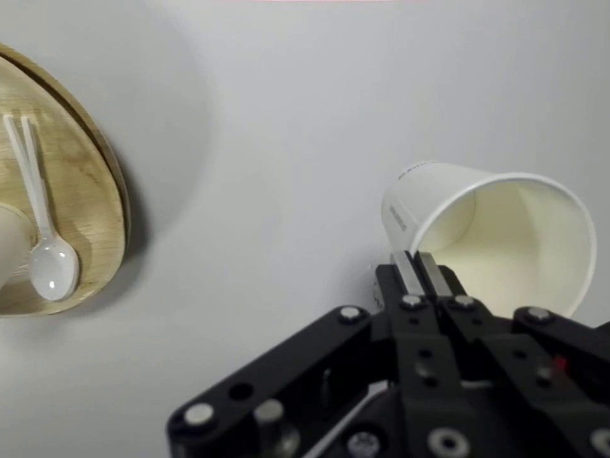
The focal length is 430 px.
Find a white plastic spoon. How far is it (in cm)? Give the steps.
Pixel: (51, 259)
Opposite edges: (29, 120), (59, 300)
Span in pixels = √((59 - 29)² + (300 - 120)²) = 182 px
True span ≈ 16.6 cm
Depth = focal length · true span / span in pixels = 430 · 16.6 / 182 = 39.2 cm
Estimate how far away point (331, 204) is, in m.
0.442
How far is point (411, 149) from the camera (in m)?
0.427
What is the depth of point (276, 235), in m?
0.450
